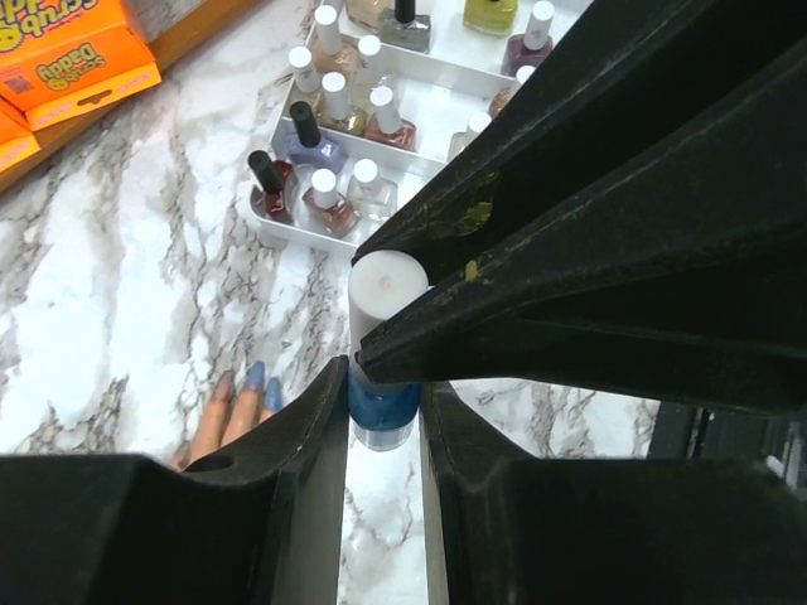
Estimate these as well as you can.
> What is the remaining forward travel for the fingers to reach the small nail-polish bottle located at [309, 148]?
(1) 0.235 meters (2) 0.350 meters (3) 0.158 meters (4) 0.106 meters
1
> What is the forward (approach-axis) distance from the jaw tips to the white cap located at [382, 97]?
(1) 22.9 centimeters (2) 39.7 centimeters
1
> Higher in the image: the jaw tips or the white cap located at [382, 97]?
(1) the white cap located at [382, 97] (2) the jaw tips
1
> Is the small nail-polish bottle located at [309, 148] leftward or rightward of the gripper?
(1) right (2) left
2
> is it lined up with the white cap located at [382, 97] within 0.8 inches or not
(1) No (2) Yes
1
